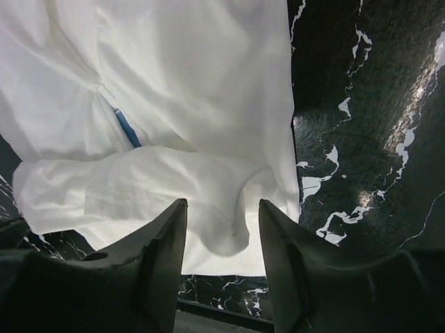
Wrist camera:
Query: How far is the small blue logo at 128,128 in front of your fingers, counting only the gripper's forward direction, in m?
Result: The small blue logo at 128,128 is 0.060 meters ahead.
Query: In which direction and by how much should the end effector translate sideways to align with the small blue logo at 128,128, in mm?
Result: 64 millimeters to the left, roughly.
